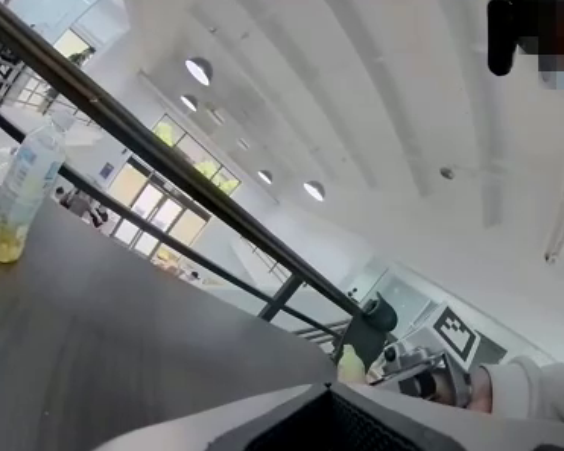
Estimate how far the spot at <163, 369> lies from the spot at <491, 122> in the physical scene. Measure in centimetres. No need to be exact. roughly 332cm
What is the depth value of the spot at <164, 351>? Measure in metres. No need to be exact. roughly 0.33m
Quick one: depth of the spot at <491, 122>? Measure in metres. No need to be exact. roughly 1.90m
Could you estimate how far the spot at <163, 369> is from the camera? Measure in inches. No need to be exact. roughly 11in
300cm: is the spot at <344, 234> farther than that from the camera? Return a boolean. true
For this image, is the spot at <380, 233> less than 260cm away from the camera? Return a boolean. false
